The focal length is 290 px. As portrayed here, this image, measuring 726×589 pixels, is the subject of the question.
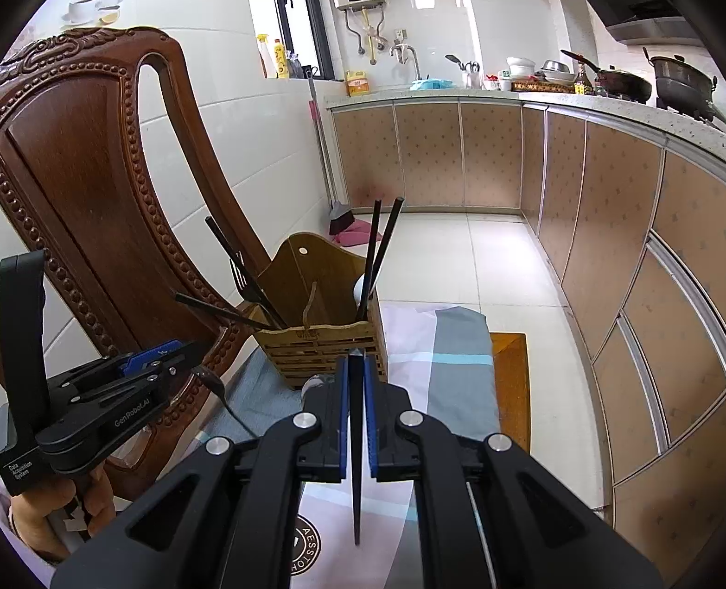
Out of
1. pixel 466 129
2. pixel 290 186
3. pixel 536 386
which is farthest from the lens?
pixel 466 129

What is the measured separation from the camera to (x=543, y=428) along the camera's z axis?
0.660 m

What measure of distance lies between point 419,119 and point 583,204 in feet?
3.780

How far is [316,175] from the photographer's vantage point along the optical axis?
1.430 m

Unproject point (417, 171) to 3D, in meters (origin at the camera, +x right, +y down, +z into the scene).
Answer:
(0.362, -0.816, 1.743)

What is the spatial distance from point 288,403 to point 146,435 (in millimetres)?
215

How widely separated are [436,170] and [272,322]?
1.709 metres

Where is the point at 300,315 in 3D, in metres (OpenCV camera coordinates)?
(-0.084, 0.028, 0.374)

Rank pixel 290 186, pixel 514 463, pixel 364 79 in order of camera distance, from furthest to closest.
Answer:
pixel 364 79
pixel 290 186
pixel 514 463

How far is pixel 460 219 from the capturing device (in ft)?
5.748

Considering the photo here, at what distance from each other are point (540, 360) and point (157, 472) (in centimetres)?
107.5

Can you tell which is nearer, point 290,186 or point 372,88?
point 290,186

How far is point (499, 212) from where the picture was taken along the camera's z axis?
69.30 inches

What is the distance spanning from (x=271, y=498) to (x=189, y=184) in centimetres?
86.5

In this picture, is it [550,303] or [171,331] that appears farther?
[550,303]

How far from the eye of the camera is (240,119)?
2.699 ft

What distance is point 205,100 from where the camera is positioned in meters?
0.643

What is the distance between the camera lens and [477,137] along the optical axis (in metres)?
1.486

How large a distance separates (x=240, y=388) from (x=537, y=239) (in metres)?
1.587

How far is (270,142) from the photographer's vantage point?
1.019 m

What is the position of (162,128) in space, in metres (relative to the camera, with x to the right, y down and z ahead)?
(-0.538, -0.446, 0.524)

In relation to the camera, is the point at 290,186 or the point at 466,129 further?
the point at 466,129

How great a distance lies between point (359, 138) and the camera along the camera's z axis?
1690mm
